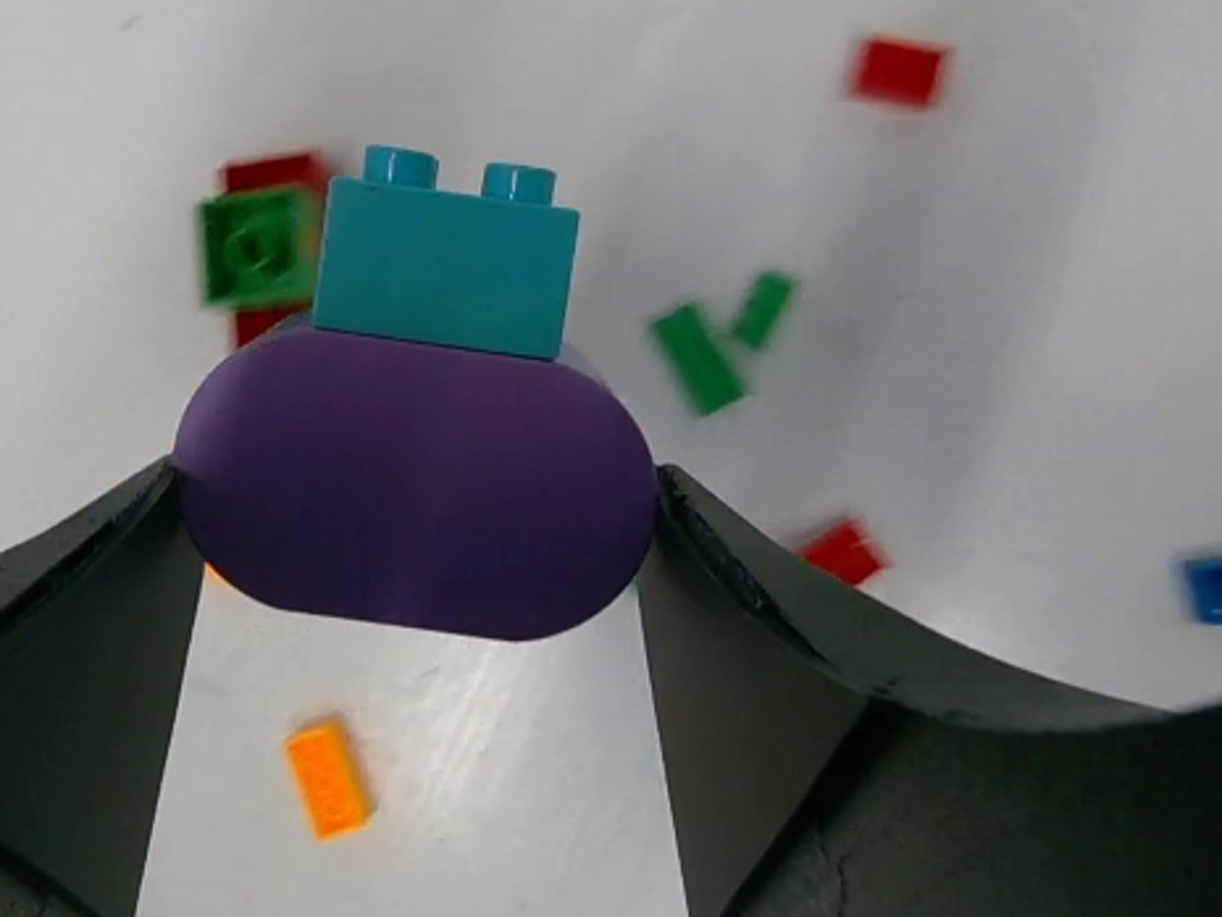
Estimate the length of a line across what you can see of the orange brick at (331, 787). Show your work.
Physical size: about 3.5 cm
Edge pixels: (310, 726), (348, 832)
Apparent size = sqrt((348 - 310)^2 + (832 - 726)^2) = 113 px
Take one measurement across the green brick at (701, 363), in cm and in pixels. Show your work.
Physical size: about 3.2 cm
Edge pixels: (672, 313), (725, 405)
Apparent size = sqrt((725 - 672)^2 + (405 - 313)^2) = 106 px
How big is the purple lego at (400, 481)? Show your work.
Physical size: about 6.2 cm
Edge pixels: (178, 445), (652, 522)
Apparent size = sqrt((652 - 178)^2 + (522 - 445)^2) = 480 px
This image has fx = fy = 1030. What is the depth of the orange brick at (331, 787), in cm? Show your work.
Distance = focal length * physical size / apparent size = 1030 * 3.5 / 113 = 31.9 cm
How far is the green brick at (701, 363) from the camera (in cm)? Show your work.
Distance = focal length * physical size / apparent size = 1030 * 3.2 / 106 = 31.1 cm
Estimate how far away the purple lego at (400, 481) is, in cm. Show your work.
Distance = focal length * physical size / apparent size = 1030 * 6.2 / 480 = 13.3 cm
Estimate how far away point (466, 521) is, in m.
0.133
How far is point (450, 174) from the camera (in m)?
0.333
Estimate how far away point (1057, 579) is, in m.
0.291
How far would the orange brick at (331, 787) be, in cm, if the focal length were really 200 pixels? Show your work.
Distance = focal length * physical size / apparent size = 200 * 3.5 / 113 = 6.2 cm
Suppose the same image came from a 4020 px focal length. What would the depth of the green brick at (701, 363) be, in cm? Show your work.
Distance = focal length * physical size / apparent size = 4020 * 3.2 / 106 = 121.4 cm
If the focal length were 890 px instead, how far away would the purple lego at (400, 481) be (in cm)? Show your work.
Distance = focal length * physical size / apparent size = 890 * 6.2 / 480 = 11.5 cm
